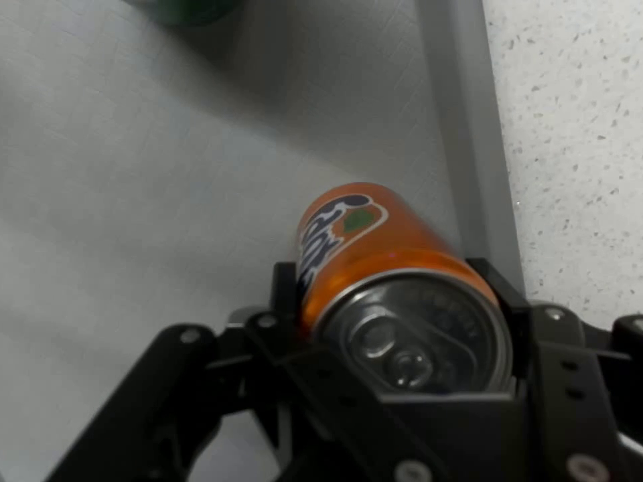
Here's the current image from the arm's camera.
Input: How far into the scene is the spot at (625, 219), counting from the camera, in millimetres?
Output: It's roughly 231 mm from the lens.
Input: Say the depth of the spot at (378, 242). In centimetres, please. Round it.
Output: Its depth is about 14 cm.
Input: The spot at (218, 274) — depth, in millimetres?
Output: The camera is 228 mm from the spot at (218, 274).
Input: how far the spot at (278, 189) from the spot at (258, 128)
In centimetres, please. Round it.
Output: Approximately 3 cm.
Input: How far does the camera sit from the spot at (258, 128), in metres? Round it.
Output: 0.21 m, roughly.
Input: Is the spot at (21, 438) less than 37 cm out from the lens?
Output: yes
